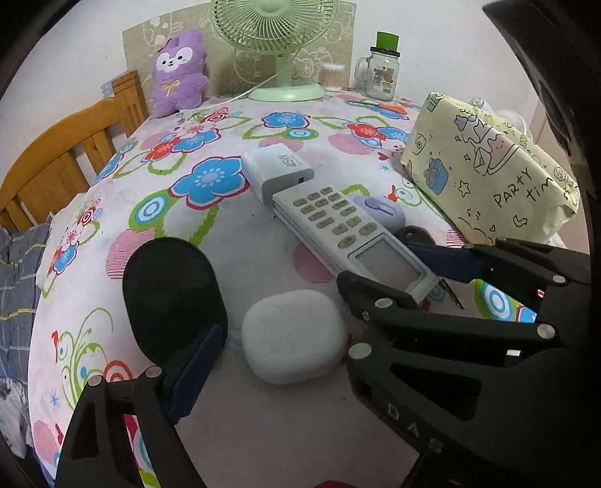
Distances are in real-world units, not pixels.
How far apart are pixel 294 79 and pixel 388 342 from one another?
653 mm

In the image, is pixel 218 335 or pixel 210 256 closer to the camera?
pixel 218 335

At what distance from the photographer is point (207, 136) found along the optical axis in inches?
10.86

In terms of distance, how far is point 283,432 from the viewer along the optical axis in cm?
9.1

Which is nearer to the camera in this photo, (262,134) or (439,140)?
(439,140)

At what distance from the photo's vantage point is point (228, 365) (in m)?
0.110

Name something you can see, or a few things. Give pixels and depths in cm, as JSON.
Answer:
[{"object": "white rounded case", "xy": [293, 336], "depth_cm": 10.3}]

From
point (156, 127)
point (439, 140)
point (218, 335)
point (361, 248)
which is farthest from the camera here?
point (156, 127)

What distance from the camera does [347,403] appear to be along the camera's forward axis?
10.0 centimetres

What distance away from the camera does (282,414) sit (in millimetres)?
96

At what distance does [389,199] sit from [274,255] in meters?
0.111

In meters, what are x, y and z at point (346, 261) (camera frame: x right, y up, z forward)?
(0.025, 0.000, 0.129)

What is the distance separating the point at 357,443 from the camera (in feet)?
0.286

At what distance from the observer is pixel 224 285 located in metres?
0.139

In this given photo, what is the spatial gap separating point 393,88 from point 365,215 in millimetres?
488

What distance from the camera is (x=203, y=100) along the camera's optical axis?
0.423 meters

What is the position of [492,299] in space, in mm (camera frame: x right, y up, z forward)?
(148, -29, 134)
